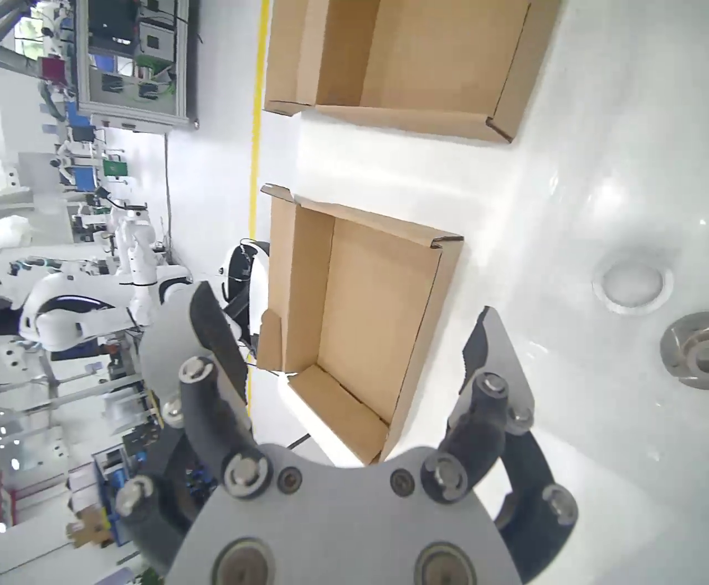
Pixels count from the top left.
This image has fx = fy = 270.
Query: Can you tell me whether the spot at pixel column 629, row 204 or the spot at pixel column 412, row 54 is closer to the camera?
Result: spot at pixel column 629, row 204
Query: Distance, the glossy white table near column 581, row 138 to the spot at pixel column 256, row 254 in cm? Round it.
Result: 153
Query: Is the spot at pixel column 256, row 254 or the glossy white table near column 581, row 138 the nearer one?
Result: glossy white table near column 581, row 138
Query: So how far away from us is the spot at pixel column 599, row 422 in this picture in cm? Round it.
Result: 22
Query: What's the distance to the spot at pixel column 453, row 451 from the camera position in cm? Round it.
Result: 7
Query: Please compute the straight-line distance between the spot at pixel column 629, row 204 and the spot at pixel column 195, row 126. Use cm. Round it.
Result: 320
